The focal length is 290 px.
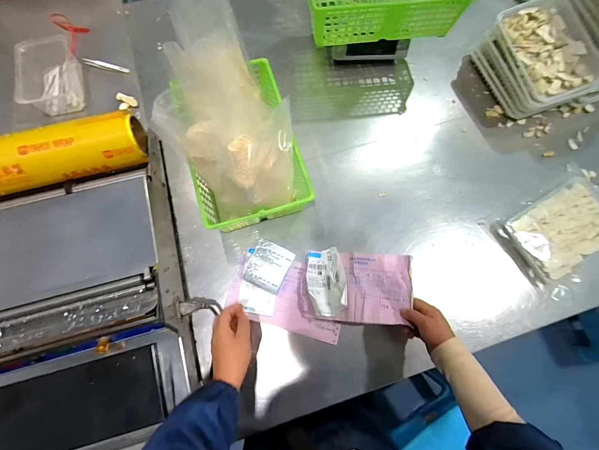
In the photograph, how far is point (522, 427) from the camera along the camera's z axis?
371mm

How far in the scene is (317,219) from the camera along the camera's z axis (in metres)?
0.636

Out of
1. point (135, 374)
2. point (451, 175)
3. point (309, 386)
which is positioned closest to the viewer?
point (135, 374)

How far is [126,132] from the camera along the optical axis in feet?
1.758

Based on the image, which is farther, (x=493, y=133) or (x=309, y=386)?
(x=493, y=133)

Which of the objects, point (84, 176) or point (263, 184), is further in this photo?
point (84, 176)

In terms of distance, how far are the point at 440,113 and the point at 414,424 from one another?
0.813 metres

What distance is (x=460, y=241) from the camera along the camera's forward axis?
63.3cm

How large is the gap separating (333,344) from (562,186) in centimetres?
62.5

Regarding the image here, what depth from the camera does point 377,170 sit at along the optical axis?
663 millimetres

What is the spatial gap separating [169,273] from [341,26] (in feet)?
2.038

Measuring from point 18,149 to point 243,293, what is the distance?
47.8cm

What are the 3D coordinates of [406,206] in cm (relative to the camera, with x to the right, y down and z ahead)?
(24.3, -4.1, 65.3)

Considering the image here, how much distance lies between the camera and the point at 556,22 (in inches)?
25.33

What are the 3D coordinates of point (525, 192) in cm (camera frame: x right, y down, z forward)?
(51.9, -7.4, 66.0)

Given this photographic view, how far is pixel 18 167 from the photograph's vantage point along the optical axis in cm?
51.7

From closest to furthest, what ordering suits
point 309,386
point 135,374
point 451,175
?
point 135,374, point 309,386, point 451,175

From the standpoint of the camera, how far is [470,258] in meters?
0.631

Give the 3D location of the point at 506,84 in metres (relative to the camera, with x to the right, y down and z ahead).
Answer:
(0.495, -0.335, 0.689)

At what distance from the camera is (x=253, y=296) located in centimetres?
58.1

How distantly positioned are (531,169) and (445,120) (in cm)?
22.9

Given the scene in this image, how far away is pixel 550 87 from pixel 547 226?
0.304 meters

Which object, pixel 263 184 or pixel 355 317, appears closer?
pixel 263 184
